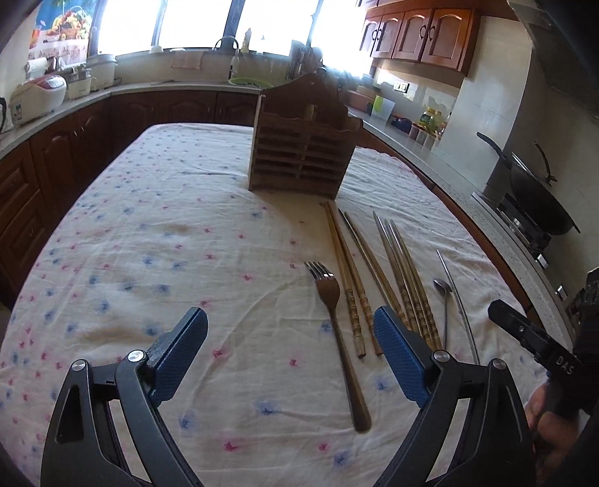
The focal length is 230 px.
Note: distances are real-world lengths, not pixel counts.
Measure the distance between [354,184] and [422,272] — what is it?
230mm

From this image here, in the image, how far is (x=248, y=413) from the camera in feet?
0.410

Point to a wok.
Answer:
(539, 198)

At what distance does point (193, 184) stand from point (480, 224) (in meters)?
0.622

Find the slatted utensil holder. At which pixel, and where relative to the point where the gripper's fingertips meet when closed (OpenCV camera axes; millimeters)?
(299, 157), offset (17, -160, 182)

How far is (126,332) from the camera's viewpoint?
0.141 meters

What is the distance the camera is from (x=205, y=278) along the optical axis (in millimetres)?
200

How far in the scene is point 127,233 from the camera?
21.2cm

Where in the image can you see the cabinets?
[416, 36]

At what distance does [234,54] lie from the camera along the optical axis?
1223 millimetres

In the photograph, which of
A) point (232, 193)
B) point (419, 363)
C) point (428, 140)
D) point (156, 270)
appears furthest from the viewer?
point (428, 140)

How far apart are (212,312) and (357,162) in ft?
1.695

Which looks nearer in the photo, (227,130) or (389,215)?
(389,215)

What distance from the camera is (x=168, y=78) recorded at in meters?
1.268

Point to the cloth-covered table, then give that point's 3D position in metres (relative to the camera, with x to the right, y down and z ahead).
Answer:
(157, 209), at (-0.162, -0.045, 0.252)

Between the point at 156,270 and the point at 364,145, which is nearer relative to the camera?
the point at 156,270

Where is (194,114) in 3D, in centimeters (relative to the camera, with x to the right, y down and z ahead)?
(-55.3, -77.1, 112.2)

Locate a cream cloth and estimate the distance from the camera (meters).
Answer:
(157, 232), 0.225 meters

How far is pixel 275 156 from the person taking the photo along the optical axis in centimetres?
30.3

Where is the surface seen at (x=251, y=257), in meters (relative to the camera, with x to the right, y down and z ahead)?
(-0.038, 0.012, 0.232)

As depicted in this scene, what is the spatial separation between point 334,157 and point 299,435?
332mm

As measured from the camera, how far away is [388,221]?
1.181 ft

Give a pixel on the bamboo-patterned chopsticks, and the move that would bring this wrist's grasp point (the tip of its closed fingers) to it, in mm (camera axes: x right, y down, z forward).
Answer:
(347, 284), offset (62, 5, 101)
